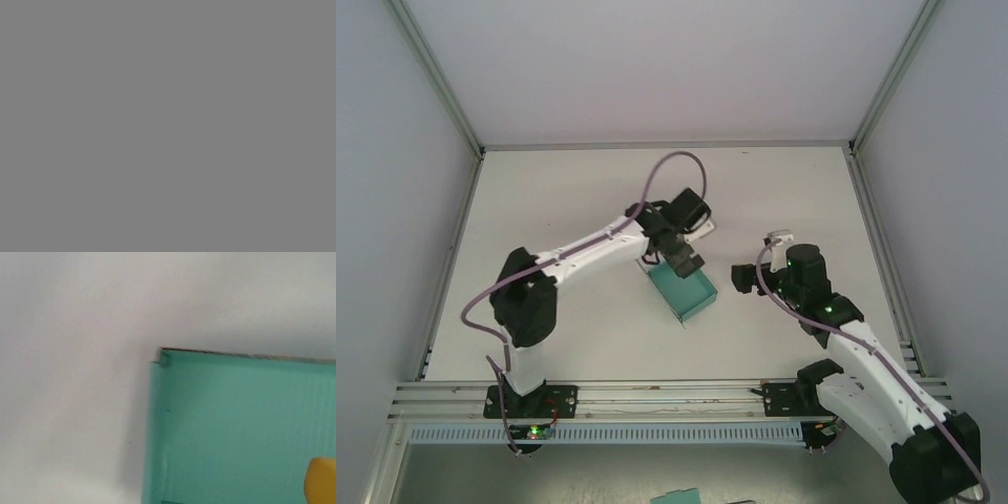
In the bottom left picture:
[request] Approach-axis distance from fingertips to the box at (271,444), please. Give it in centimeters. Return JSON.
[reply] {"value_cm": 8.7}
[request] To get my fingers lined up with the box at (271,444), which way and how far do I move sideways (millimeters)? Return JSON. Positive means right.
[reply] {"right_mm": 76}
